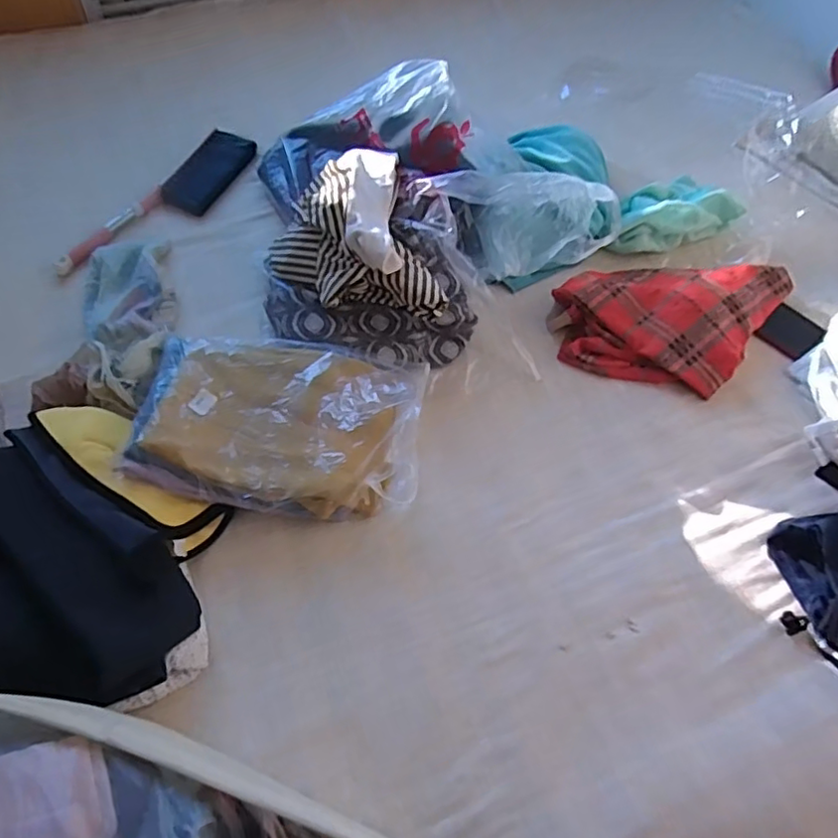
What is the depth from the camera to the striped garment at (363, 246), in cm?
86.4
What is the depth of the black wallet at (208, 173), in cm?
106.3
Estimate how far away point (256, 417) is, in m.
0.742
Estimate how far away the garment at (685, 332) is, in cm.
90.2
